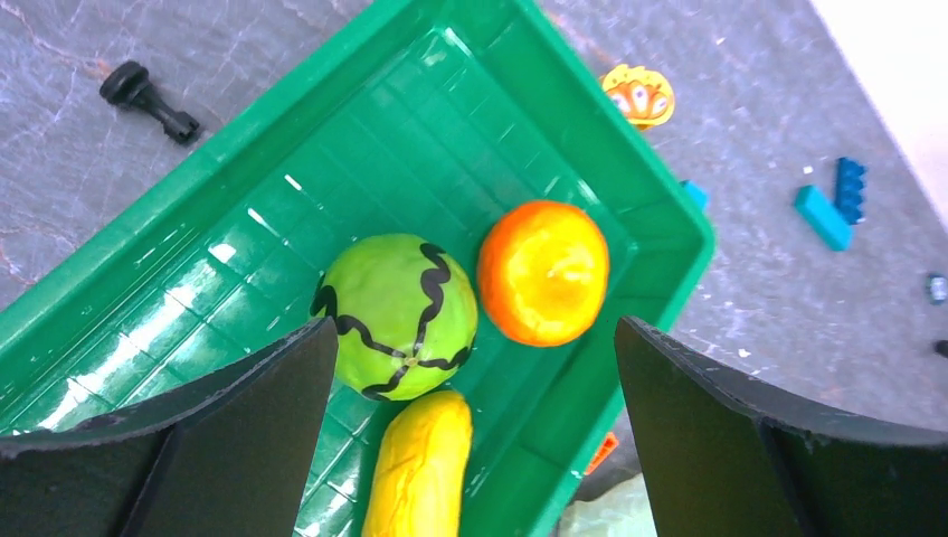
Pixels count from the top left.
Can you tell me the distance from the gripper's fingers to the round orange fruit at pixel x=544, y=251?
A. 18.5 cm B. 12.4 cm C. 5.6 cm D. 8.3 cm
B
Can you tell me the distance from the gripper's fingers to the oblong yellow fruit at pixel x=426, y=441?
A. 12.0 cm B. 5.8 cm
A
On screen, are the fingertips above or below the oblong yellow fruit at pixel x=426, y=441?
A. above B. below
A
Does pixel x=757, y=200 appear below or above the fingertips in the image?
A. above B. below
A
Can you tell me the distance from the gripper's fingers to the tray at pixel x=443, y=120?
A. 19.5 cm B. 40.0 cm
A
